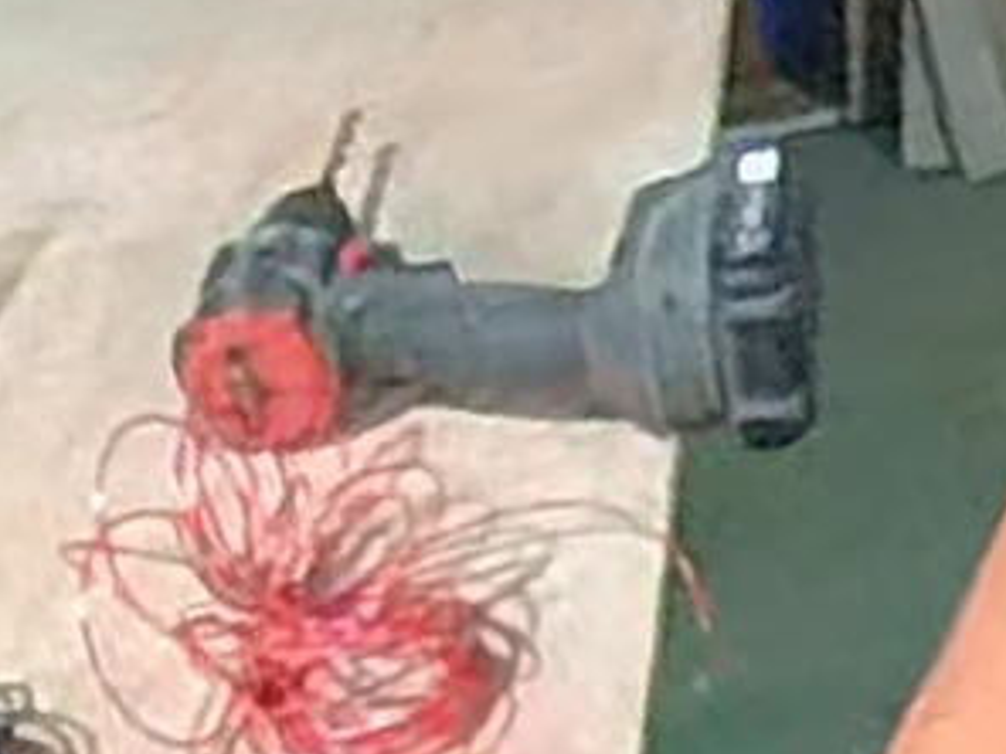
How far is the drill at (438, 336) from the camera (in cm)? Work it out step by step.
Edges: (187, 317), (820, 313)
True size ≈ 24.3 cm
Size in the image = √((820 - 187)² + (317 - 313)²) = 633 px
Focal length ≈ 2570 px
Depth = focal length · true size / size in the image = 2570 · 24.3 / 633 = 98.7 cm
